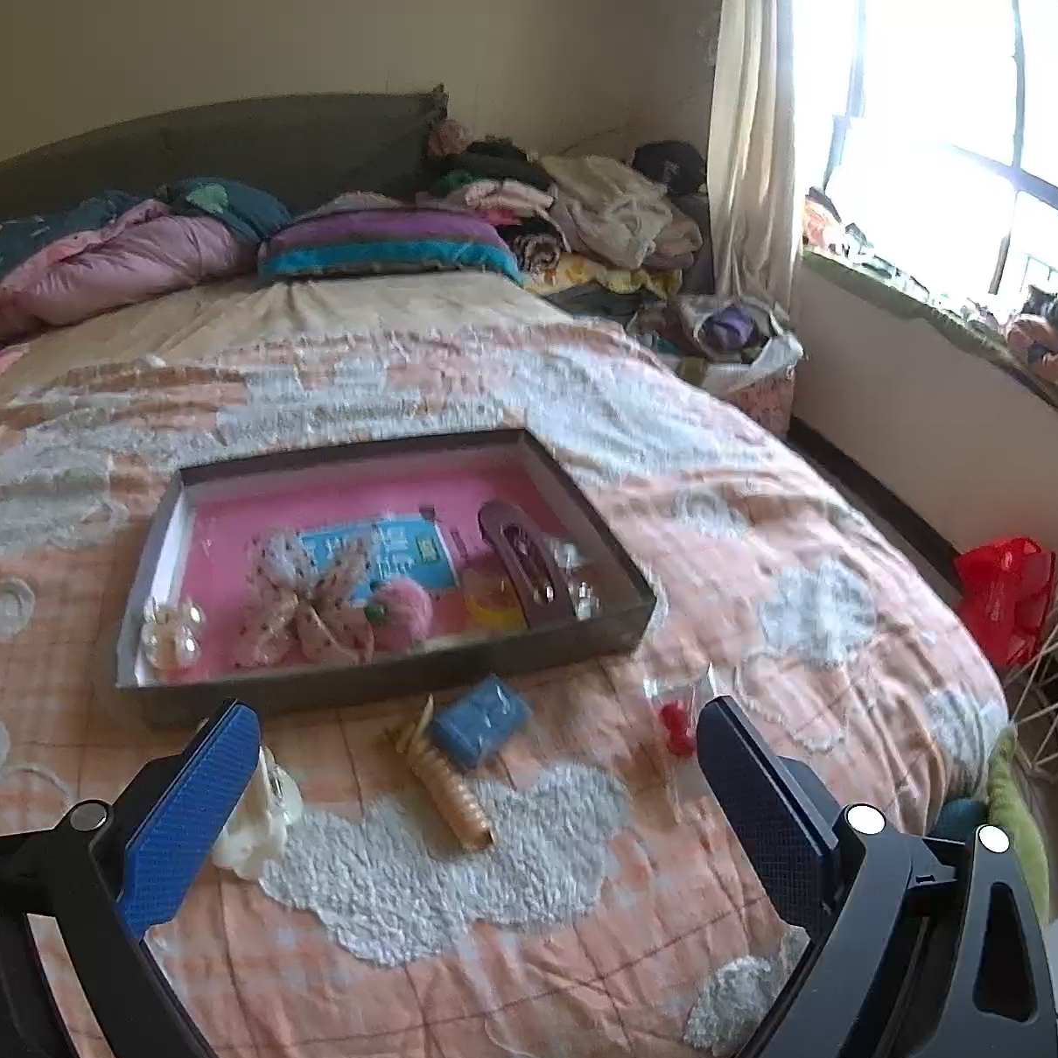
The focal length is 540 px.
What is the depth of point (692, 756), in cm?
26.6
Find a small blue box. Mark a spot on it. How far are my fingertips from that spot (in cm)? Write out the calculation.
Where the fingertips would meet: pixel (472, 697), depth ≈ 13.1 cm
Small blue box: pixel (472, 728), depth ≈ 25.3 cm
Forward = object depth - fingertip depth = 25.3 - 13.1 = 12.2 cm
Right of the fingertips ≈ 0.0 cm
Down from the fingertips ≈ 4.8 cm
Distance = sqrt(forward^2 + right^2 + down^2) = sqrt(12.2^2 + 0.0^2 + 4.8^2) = 13.1 cm
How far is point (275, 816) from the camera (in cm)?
20.8
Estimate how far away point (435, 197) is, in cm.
162.2
